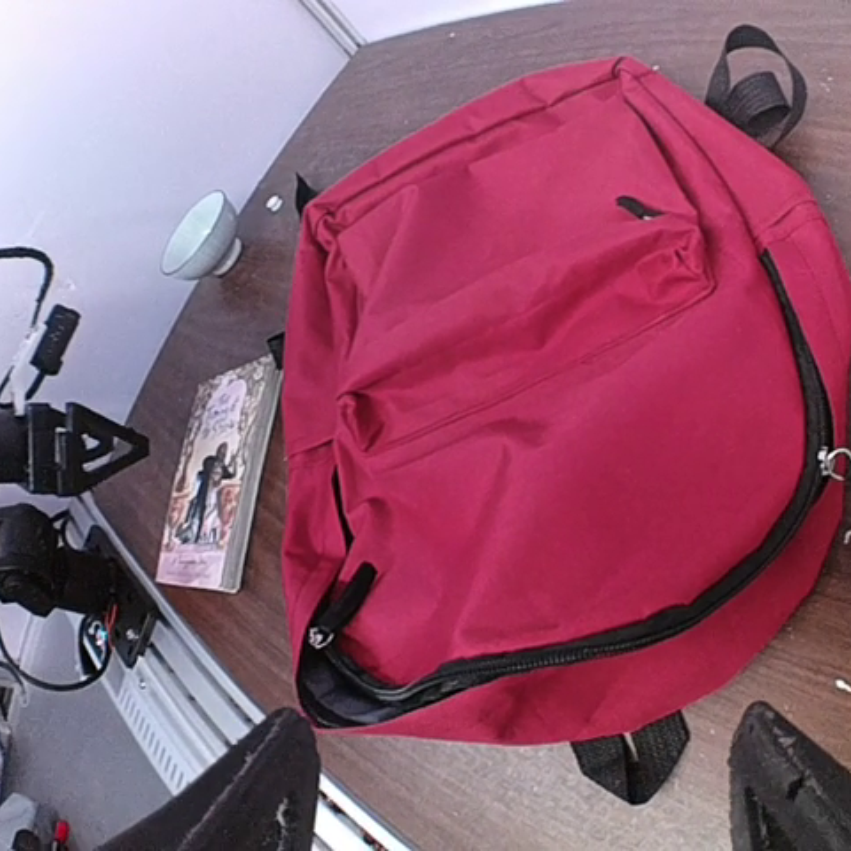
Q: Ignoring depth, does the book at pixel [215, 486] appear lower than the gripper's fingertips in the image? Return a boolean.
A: false
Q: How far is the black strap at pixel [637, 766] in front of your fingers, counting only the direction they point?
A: 9.7 cm
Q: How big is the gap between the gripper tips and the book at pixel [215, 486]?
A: 44.1 cm
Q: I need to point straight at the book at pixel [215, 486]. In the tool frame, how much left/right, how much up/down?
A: left by 24.8 cm, down by 14.6 cm
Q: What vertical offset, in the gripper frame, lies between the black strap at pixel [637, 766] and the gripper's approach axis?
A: down by 15.7 cm
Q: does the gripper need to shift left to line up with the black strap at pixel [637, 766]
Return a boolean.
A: false
